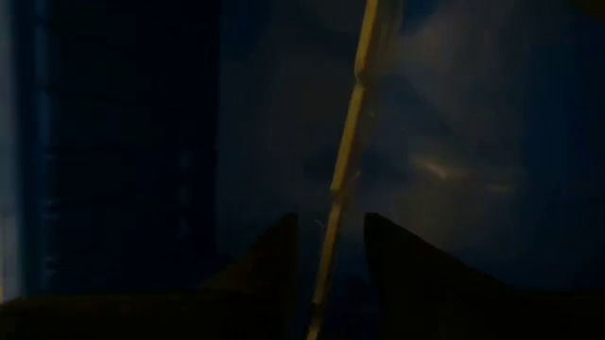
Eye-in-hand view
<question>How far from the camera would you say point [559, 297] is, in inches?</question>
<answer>Roughly 1.4 in from the viewpoint.</answer>
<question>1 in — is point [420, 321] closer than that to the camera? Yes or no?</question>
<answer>no</answer>
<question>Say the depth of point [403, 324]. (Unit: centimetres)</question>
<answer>Somewhere near 7.5 cm.</answer>
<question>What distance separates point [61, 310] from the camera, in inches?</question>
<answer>Roughly 1.4 in from the viewpoint.</answer>
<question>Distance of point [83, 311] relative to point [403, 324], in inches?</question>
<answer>approx 2.7 in</answer>
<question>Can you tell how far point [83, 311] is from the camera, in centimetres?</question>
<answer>Point [83, 311] sits about 3.5 cm away.</answer>
